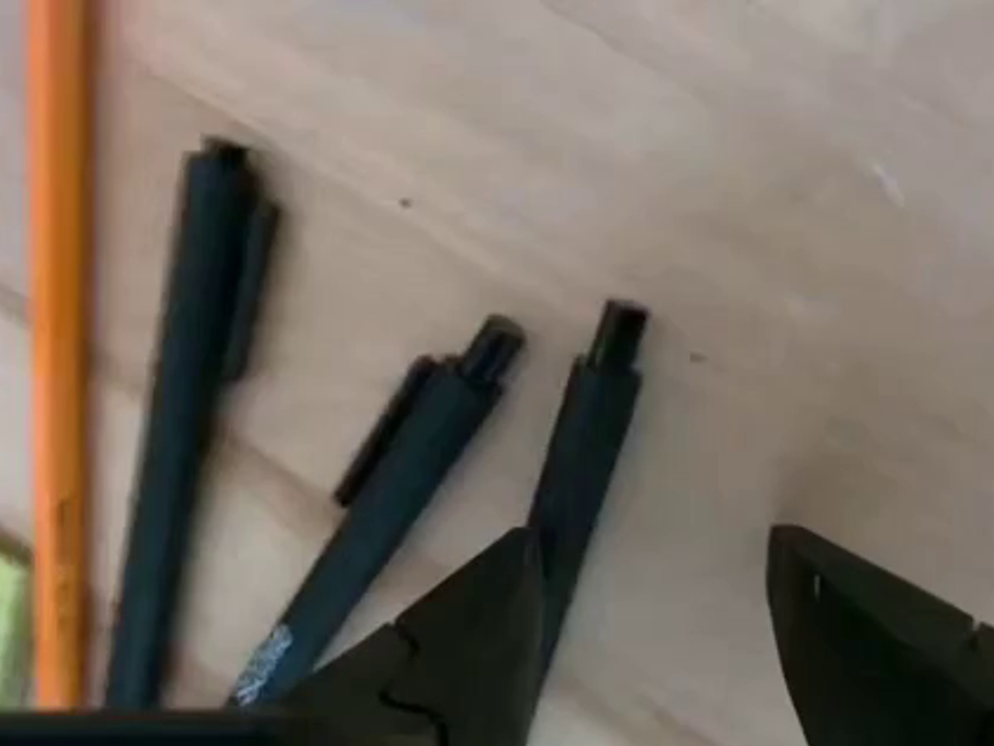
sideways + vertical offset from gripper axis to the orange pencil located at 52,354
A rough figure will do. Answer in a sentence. Move 0.10 meters to the left and 0.02 meters up.
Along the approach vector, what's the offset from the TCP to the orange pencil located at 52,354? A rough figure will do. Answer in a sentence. That'd be 0.03 meters.
